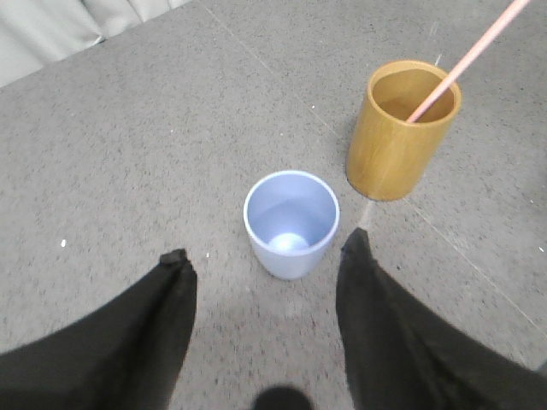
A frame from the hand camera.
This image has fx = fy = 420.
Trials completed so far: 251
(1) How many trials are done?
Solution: 251 trials are done.
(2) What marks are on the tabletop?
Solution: The grey surface has small, light dashes in rows across parts of it.
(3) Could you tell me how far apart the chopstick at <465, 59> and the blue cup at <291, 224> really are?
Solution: 21.1 cm
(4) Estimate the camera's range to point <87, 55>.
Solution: 58.8 cm
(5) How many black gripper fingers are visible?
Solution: Two black gripper fingers are visible.
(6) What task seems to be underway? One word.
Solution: Stirring
